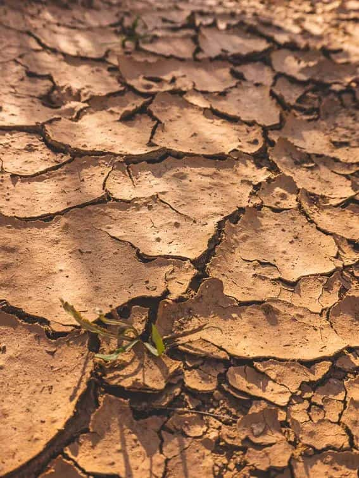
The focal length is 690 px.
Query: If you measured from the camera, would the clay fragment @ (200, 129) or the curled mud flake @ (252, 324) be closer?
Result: The curled mud flake.
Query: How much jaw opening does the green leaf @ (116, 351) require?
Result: 0.6 centimetres.
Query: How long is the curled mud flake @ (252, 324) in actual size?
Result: 15.7 centimetres.
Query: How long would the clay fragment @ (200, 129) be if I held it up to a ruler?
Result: 12.3 centimetres.
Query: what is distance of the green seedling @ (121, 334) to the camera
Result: 54.9 centimetres.
